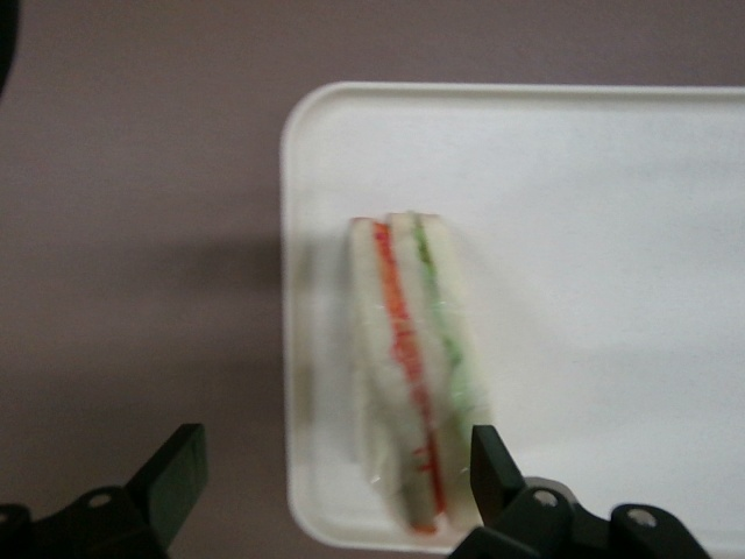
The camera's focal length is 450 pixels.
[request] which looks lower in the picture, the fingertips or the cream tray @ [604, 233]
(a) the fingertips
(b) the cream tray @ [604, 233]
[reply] a
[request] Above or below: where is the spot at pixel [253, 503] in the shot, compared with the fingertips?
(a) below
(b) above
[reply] a
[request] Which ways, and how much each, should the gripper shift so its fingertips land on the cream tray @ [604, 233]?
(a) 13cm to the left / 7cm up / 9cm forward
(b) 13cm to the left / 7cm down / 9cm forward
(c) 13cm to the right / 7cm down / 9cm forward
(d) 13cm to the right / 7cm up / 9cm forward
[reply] d
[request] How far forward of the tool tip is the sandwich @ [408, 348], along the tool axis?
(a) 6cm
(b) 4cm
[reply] b
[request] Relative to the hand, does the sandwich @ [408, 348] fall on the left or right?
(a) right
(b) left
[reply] a
